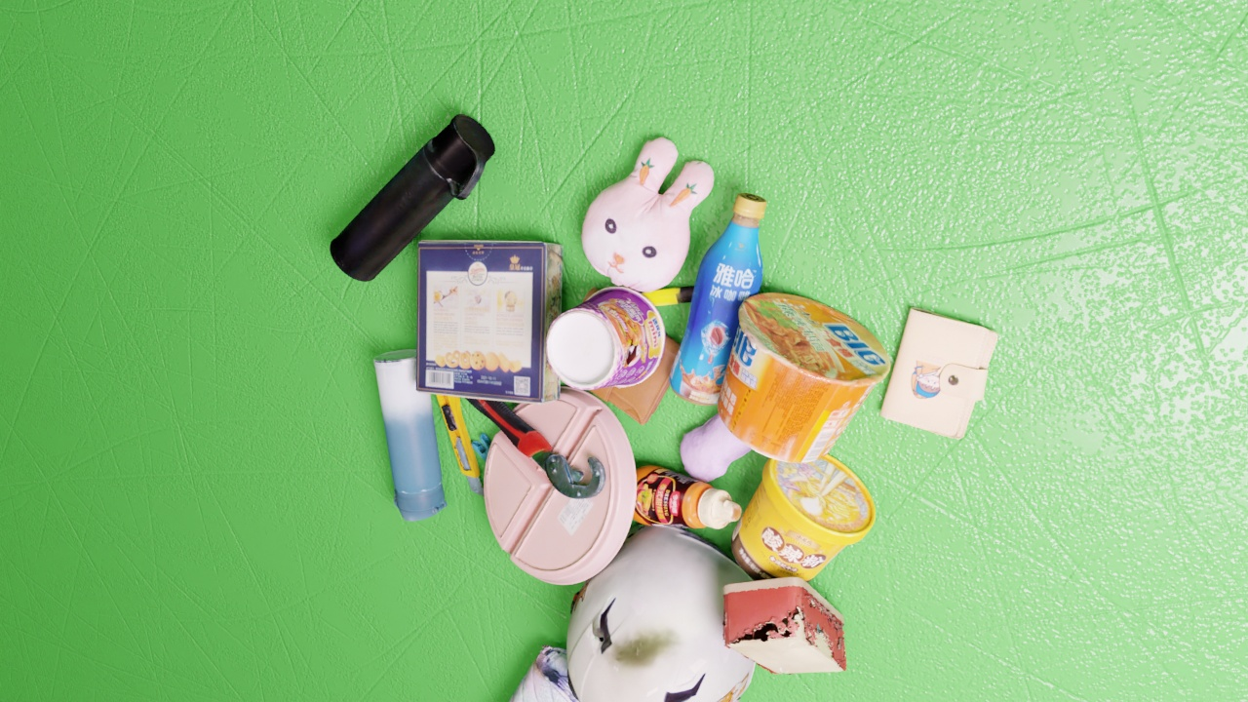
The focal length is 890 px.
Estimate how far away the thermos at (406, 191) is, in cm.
104.5
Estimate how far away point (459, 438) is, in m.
1.131
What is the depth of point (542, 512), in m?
1.023
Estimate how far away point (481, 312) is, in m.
1.016
